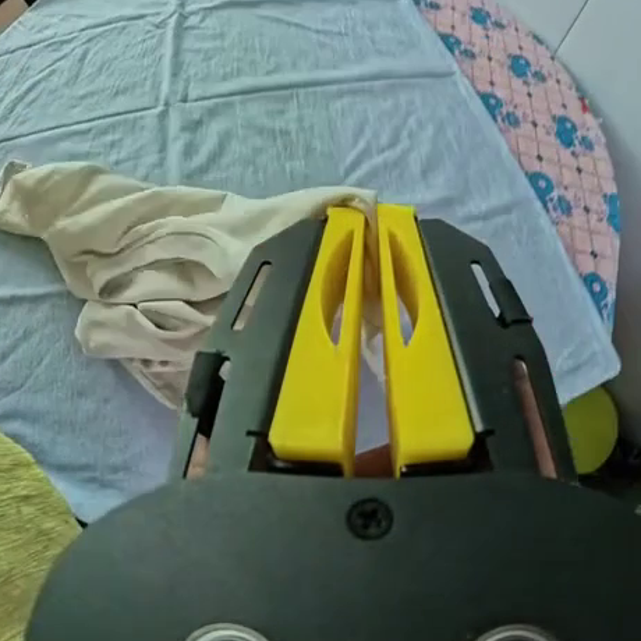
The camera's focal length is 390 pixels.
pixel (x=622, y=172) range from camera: 75.9 centimetres
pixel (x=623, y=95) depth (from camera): 63.8 centimetres
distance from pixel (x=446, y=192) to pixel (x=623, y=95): 60.9 centimetres
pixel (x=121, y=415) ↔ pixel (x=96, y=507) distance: 13.1 centimetres
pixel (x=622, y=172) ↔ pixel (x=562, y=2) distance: 48.5 centimetres
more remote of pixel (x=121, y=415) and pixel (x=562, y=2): Pixel (x=562, y=2)
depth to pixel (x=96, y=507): 45.0 centimetres
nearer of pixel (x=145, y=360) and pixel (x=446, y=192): Pixel (x=145, y=360)
